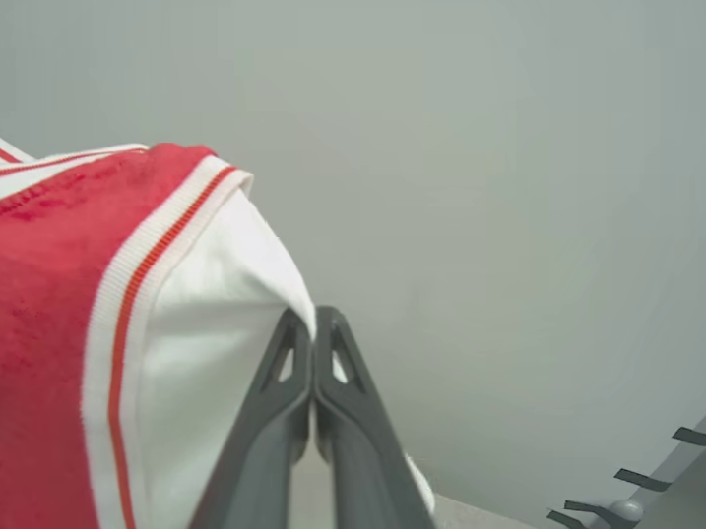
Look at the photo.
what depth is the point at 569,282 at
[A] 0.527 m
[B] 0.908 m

A

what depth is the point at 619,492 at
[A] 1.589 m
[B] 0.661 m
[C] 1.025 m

B

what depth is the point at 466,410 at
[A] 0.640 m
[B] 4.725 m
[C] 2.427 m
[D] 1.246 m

A

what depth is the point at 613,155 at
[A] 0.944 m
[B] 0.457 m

B

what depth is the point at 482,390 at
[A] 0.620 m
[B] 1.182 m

A

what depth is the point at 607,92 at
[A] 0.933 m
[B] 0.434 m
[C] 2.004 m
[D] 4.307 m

B

